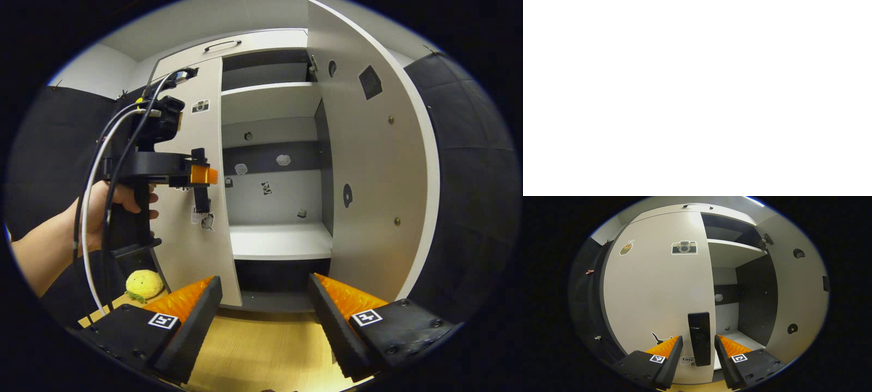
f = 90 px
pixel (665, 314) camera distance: 0.148 m
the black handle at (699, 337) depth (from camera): 0.118 m
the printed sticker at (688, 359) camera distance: 0.157 m
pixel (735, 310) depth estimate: 0.500 m
